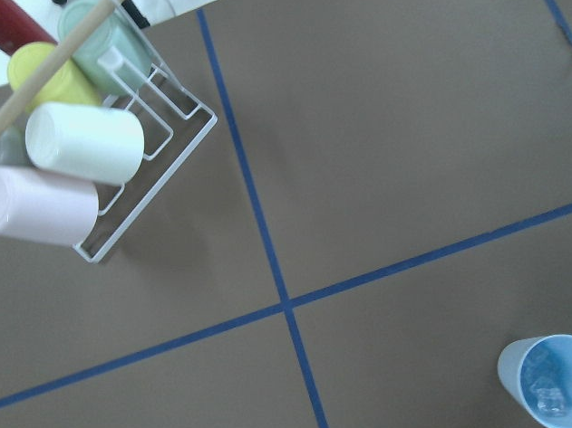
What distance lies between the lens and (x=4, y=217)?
1.192 feet

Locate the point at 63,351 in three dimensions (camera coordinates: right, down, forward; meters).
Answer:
(-0.261, 0.162, 0.493)

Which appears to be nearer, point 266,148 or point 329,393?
point 329,393

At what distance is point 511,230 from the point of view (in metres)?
0.452

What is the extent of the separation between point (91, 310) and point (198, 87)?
304 millimetres

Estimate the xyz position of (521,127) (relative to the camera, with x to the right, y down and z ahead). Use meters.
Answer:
(0.265, -0.098, 0.473)

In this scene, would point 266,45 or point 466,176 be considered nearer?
point 466,176

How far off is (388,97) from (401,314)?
0.827 ft

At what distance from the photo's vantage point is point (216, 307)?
0.479 m

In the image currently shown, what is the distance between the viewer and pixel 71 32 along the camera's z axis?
1.204 feet

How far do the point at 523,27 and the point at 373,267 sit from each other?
336mm

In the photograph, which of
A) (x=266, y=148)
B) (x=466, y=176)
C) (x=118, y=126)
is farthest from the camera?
(x=266, y=148)

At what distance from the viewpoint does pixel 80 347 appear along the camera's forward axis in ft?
1.613

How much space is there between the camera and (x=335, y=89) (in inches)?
20.20

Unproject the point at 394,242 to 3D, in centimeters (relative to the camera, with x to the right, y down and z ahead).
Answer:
(12.0, 3.1, 46.7)

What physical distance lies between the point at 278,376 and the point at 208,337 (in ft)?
0.293

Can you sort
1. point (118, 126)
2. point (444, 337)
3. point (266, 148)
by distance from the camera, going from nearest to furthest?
point (118, 126) < point (444, 337) < point (266, 148)

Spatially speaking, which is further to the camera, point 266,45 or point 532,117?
point 266,45

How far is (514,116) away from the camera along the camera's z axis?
1.564 ft

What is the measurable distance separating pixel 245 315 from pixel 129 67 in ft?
0.935

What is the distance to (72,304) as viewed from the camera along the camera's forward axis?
19.81 inches

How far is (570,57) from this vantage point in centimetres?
48.1

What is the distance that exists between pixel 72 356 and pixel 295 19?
19.41 inches
